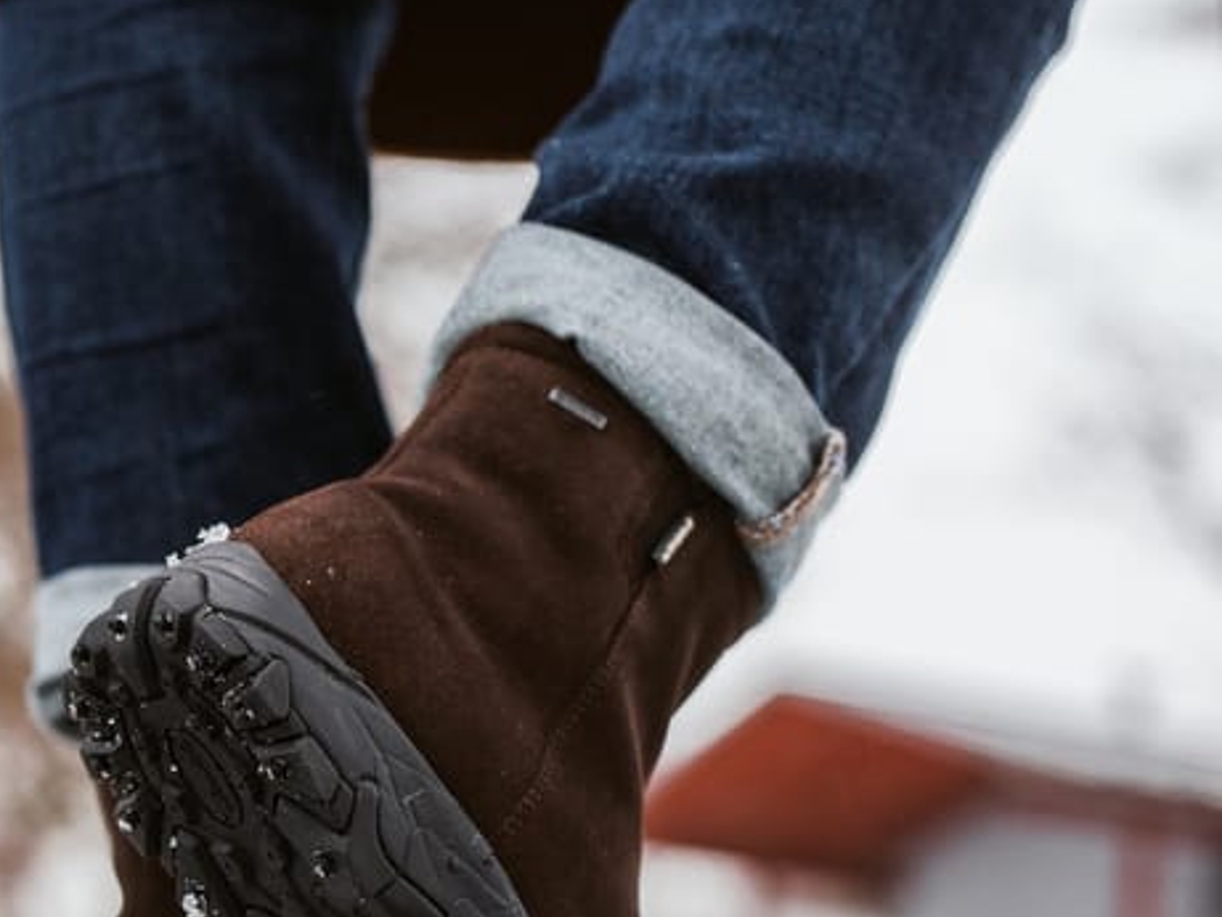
| depth reading for the suede upper at (531, 626) | 949 millimeters |
| the denim leg at (181, 250) depth estimate | 1125 millimeters |
